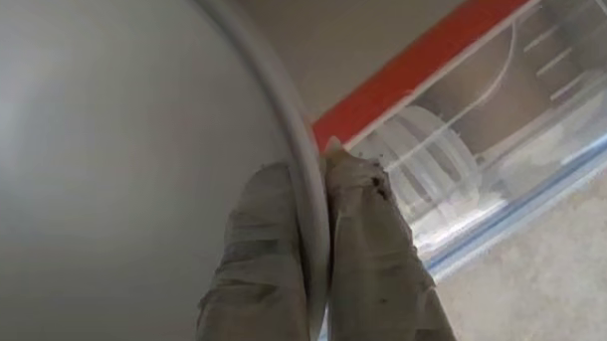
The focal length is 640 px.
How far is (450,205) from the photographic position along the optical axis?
0.361 meters

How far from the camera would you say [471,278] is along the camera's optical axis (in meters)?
0.648

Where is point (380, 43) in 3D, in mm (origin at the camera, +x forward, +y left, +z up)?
(166, -19, 32)

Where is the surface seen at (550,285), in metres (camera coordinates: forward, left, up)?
(0.626, -0.236, -0.112)

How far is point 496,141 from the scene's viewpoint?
14.14 inches

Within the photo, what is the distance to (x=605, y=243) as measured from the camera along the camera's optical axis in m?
0.611

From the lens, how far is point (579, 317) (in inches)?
24.51

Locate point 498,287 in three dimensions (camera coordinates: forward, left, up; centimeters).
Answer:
(63.7, -18.9, -11.6)

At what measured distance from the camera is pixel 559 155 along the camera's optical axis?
0.350m

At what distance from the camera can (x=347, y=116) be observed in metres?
0.171

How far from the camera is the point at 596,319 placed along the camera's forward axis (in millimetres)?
619

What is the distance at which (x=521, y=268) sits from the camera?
0.630 m

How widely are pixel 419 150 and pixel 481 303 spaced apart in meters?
0.327

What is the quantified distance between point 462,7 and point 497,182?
0.212m
